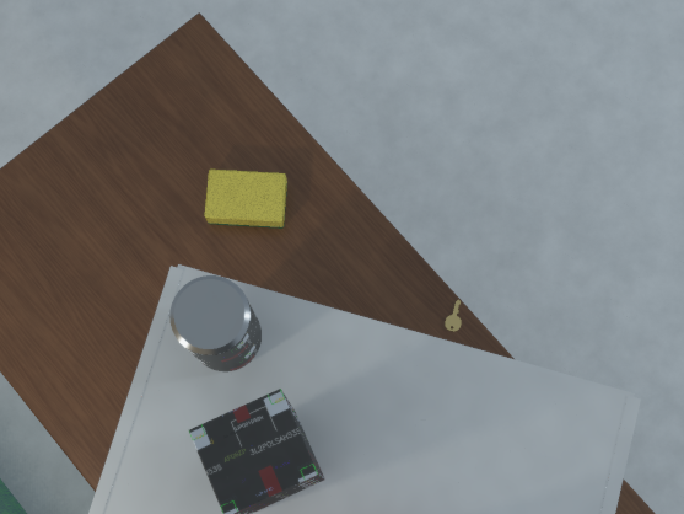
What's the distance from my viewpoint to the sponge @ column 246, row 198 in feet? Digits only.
4.4
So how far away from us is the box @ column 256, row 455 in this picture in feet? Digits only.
2.4
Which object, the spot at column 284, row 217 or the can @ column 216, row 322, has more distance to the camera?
spot at column 284, row 217
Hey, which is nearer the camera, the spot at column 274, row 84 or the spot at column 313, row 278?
spot at column 313, row 278
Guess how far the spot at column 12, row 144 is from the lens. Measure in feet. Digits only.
7.1
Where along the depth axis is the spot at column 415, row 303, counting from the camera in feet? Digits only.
4.4
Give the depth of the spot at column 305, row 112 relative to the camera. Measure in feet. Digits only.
7.1
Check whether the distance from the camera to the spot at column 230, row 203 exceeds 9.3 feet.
No.
